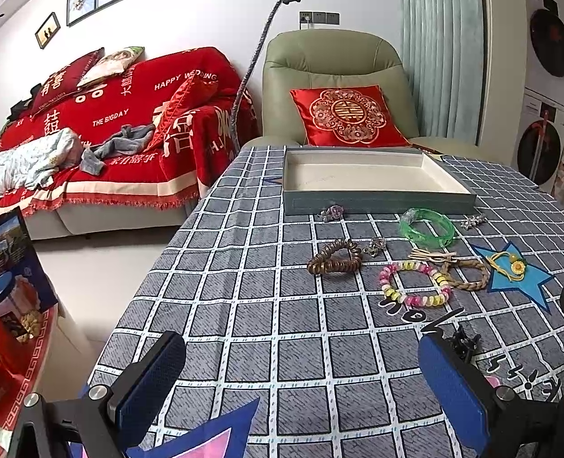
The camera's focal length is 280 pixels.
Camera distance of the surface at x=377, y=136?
99.7 centimeters
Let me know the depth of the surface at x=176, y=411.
15.3 centimeters
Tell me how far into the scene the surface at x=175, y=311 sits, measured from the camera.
23.7 centimeters
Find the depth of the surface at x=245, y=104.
148.9 centimeters
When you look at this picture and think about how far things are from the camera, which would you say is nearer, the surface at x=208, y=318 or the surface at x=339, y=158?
the surface at x=208, y=318
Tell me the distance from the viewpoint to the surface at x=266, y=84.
122.9 centimeters
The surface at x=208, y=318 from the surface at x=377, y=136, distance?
98.6 centimeters
